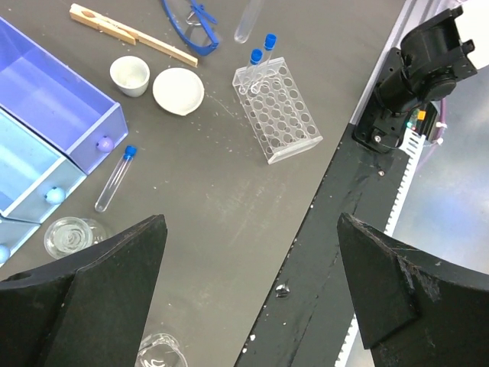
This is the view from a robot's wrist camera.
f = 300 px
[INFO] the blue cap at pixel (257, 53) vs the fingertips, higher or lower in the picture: higher
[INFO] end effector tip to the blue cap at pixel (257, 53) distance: 270 mm
